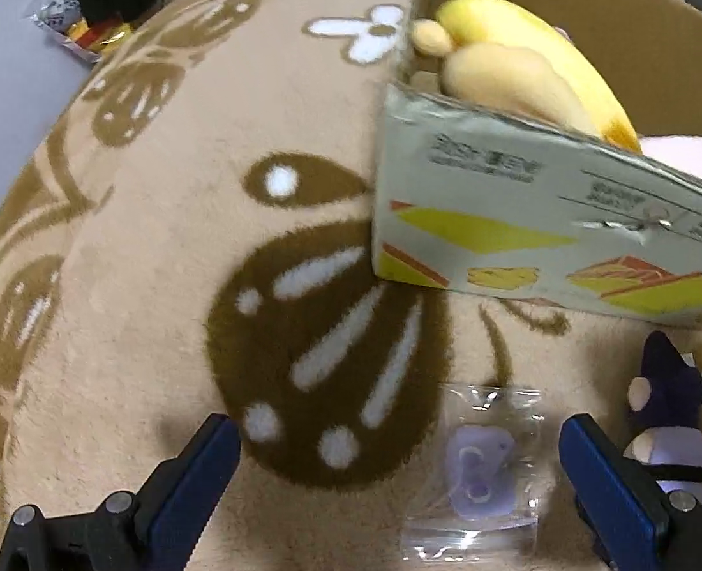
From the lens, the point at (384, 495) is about 147 mm away.
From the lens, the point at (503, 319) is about 171 mm away.
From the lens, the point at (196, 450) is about 87 mm away.
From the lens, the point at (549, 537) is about 133 mm away.
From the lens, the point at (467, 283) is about 160 mm away.
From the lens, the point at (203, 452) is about 87 mm away.
